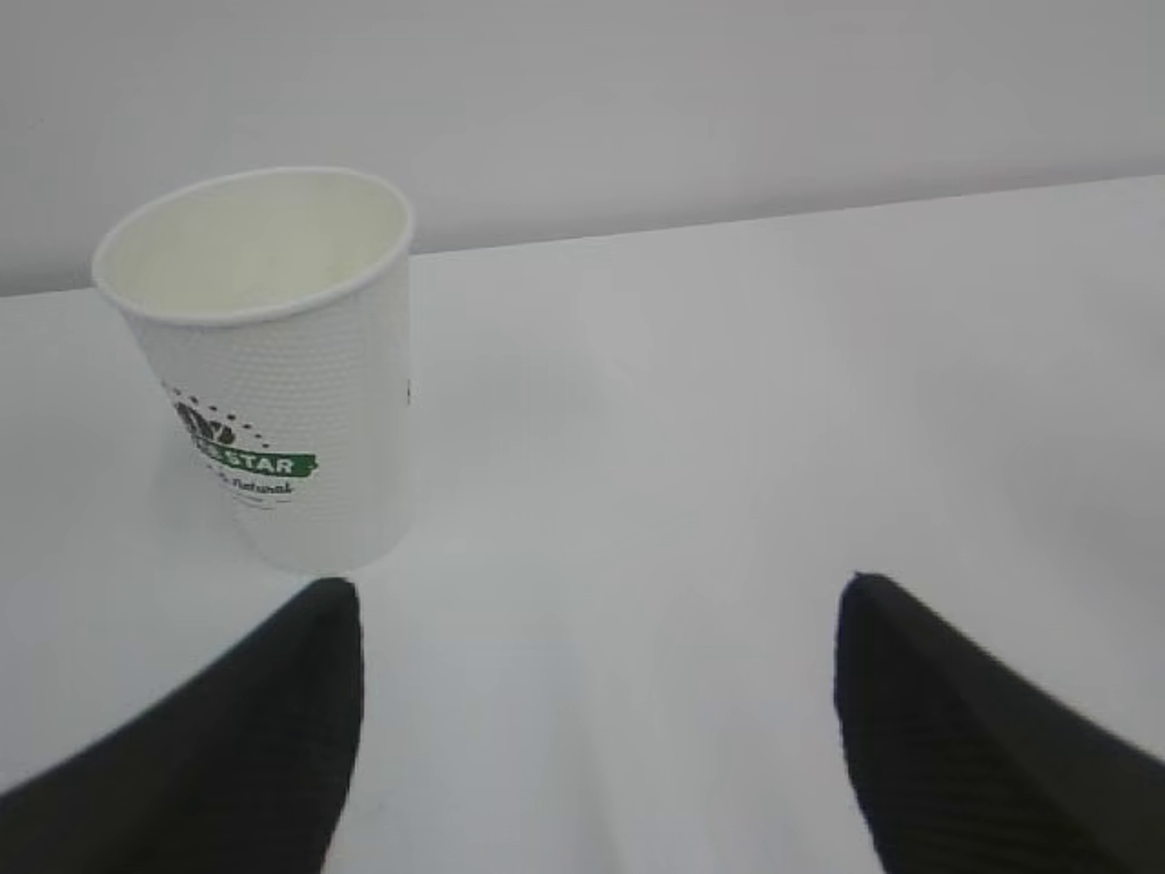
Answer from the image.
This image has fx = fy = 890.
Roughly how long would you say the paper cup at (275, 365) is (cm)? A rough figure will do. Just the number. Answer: 12
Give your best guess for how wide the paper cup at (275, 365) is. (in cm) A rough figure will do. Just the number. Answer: 7
